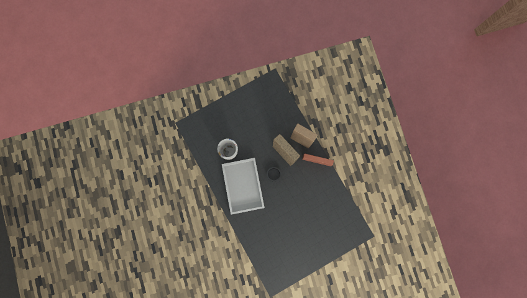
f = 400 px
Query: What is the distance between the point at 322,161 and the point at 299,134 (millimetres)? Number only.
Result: 124
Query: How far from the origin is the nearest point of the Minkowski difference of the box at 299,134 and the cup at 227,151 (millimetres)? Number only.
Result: 155
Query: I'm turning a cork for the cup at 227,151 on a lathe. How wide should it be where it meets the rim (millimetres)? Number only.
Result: 46
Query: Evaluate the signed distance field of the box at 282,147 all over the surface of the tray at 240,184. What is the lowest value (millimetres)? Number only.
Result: 63
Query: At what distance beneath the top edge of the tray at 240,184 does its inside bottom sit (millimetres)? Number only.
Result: 21
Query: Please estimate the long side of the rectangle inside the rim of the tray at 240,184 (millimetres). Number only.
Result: 135
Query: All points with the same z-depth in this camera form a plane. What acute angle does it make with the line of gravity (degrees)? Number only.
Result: 82
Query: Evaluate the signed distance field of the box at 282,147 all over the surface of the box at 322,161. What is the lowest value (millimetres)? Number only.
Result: 19
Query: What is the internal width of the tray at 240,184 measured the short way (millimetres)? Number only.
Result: 86
